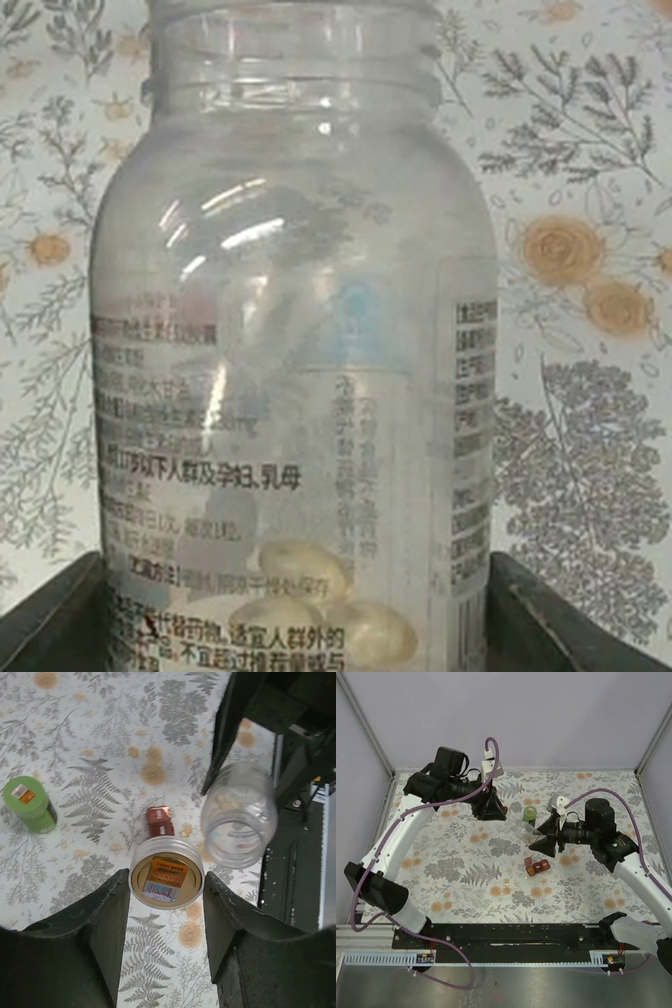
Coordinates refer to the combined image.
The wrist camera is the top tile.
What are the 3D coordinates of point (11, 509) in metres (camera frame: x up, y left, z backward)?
(-0.076, 0.143, -0.433)

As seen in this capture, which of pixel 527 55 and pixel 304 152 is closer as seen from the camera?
pixel 304 152

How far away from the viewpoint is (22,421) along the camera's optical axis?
1.497 feet

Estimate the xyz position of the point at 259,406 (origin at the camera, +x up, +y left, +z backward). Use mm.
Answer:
(-8, 8, -108)

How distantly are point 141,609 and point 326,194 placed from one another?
2.03 inches

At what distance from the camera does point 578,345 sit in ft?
1.499

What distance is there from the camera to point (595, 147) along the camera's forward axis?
515mm

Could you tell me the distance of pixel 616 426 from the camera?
435 millimetres

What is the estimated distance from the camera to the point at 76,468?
0.441m

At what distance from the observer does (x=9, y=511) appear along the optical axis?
43.3 centimetres

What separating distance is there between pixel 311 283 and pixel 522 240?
0.394m

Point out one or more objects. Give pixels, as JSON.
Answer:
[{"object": "clear bottle", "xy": [293, 391]}]

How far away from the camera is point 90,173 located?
20.94 inches

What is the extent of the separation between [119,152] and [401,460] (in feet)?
1.496

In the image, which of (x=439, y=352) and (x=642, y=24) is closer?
(x=439, y=352)

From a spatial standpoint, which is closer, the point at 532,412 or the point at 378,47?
the point at 378,47

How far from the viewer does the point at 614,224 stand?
1.610 feet
